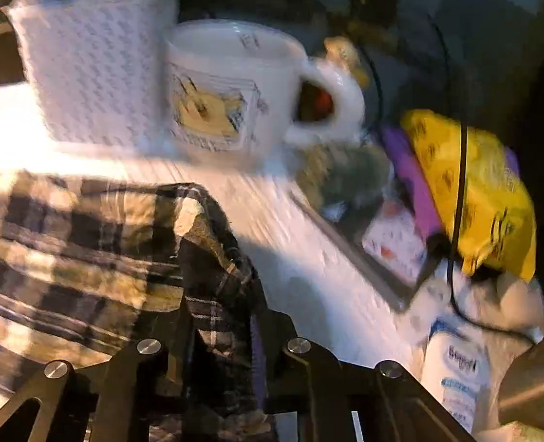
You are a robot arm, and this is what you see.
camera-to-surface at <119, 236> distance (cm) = 13
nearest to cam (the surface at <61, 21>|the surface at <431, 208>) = surface at <61, 21>
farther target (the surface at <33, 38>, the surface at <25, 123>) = surface at <25, 123>
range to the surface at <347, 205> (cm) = 18
